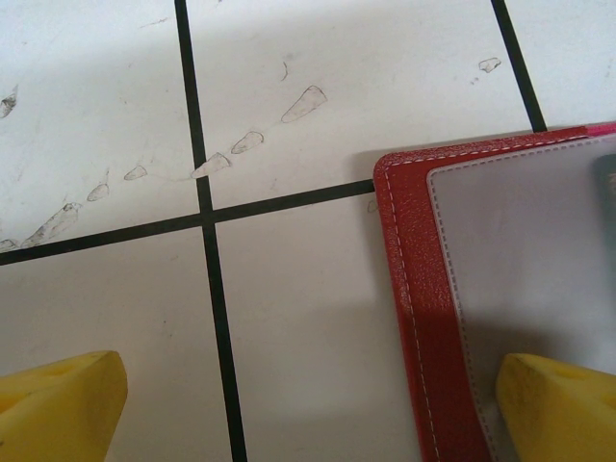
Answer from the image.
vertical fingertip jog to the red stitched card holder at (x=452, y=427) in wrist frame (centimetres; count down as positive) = 1.1
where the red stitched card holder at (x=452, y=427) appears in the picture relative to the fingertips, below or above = below
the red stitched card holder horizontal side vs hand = right
